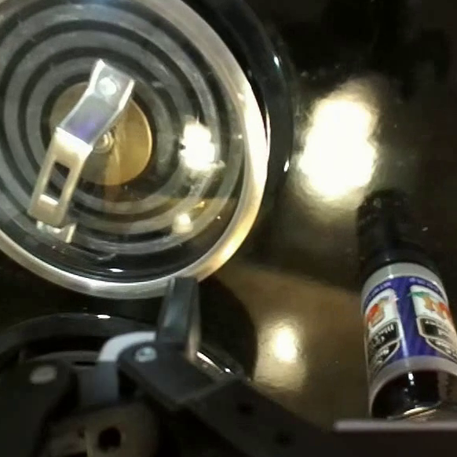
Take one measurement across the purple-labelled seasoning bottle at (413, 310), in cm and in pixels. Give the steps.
Real span ≈ 4.3 cm
Edges: (364, 325), (447, 300)
Span in pixels = √((447 − 364)² + (325 − 300)²) = 87 px
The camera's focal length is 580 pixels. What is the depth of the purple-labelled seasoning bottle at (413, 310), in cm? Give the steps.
Distance = focal length × real span ÷ span in pixels = 580 × 4.3 ÷ 87 = 28.7 cm
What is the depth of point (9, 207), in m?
0.32
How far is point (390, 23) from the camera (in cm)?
26.0
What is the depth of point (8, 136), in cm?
29.8
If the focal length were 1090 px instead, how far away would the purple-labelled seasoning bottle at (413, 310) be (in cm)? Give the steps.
Distance = focal length × real span ÷ span in pixels = 1090 × 4.3 ÷ 87 = 53.9 cm
